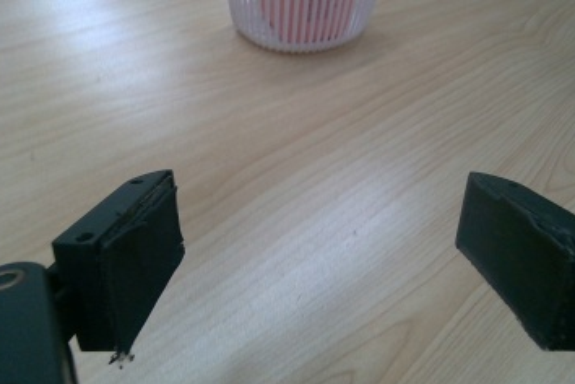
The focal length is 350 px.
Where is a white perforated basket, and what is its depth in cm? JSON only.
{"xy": [296, 26], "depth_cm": 27.5}
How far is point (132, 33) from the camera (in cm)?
30.1
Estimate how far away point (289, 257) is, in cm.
19.2
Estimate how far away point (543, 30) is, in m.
0.364
